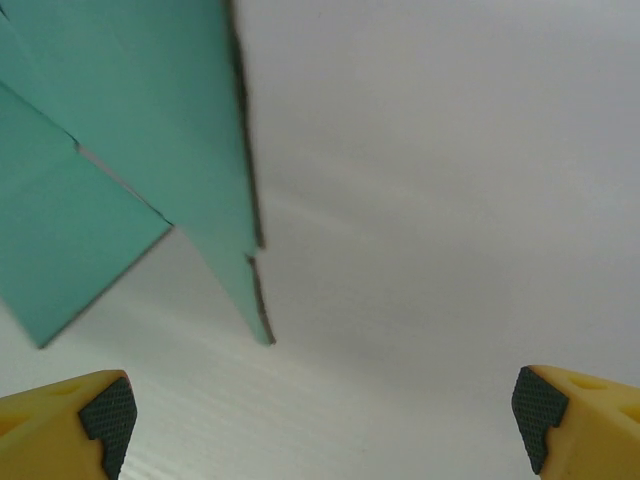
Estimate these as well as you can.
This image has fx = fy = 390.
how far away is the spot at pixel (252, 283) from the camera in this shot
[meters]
Around 0.190 meters
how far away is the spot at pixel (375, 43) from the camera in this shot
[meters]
Around 0.222 meters
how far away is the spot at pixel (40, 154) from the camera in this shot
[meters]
Around 0.211 meters
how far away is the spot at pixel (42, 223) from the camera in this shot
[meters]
Around 0.200 meters
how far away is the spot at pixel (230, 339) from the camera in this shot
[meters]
Around 0.183 meters
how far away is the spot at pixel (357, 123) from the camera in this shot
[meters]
Around 0.209 meters
